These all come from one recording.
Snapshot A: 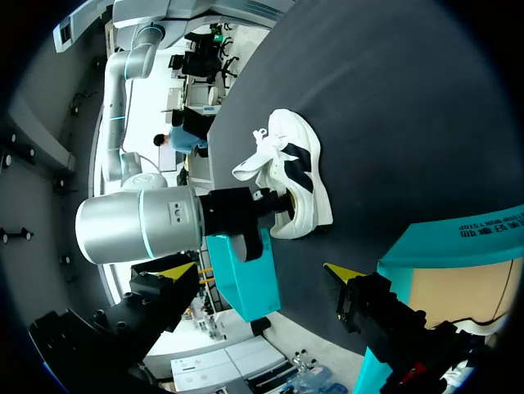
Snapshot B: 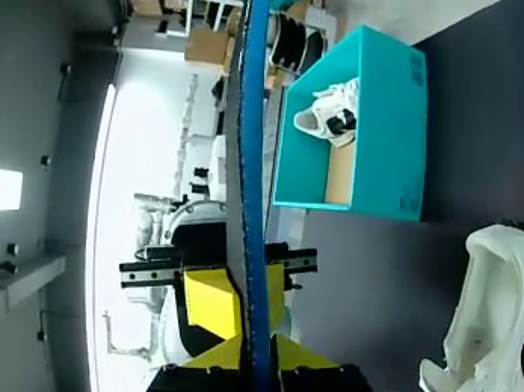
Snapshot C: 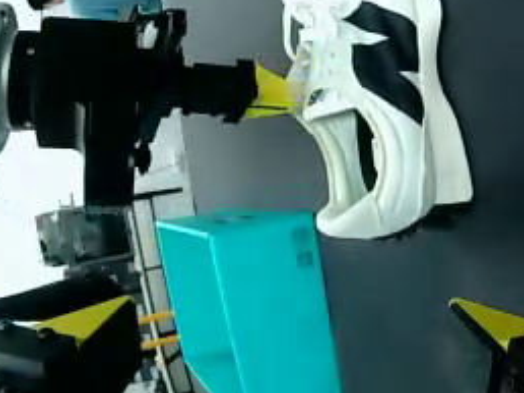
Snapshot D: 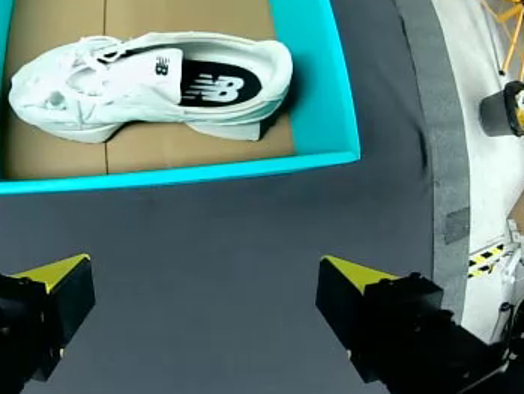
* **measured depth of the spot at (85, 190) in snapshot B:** 4.3 m
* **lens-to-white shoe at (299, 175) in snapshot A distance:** 0.3 m
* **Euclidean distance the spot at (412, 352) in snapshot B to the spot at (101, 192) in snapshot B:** 4.7 m
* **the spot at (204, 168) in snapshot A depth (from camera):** 3.1 m
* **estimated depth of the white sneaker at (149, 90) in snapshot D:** 0.2 m
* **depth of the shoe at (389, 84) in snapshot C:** 0.3 m
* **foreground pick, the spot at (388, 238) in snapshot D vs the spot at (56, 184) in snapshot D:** The spot at (56, 184) in snapshot D
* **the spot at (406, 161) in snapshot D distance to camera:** 0.4 m
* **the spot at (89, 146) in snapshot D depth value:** 0.3 m
